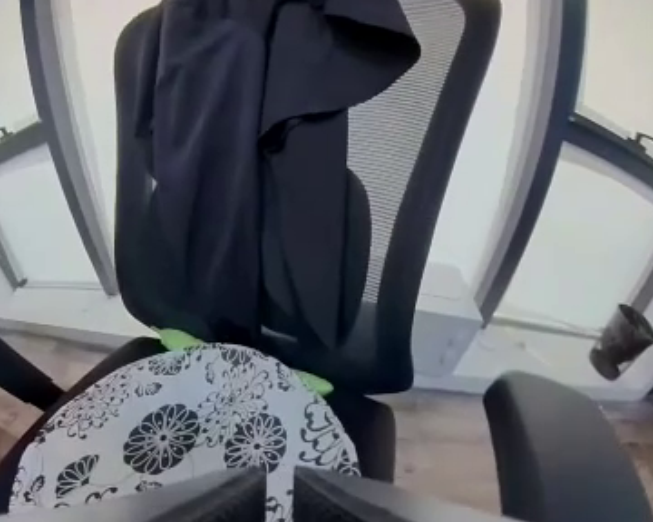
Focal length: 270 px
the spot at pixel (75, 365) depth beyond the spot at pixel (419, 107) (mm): 512
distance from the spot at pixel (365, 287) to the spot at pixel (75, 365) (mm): 1249
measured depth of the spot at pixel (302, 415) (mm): 268
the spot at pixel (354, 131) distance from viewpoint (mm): 288
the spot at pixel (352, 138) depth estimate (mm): 289
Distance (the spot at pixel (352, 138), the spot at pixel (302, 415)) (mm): 301
